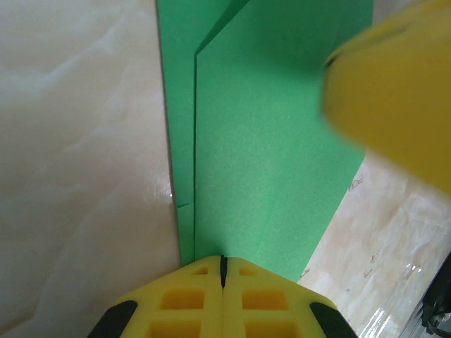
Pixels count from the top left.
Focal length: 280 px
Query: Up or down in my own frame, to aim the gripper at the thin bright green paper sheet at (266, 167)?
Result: up
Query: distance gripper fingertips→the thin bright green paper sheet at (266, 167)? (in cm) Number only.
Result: 4
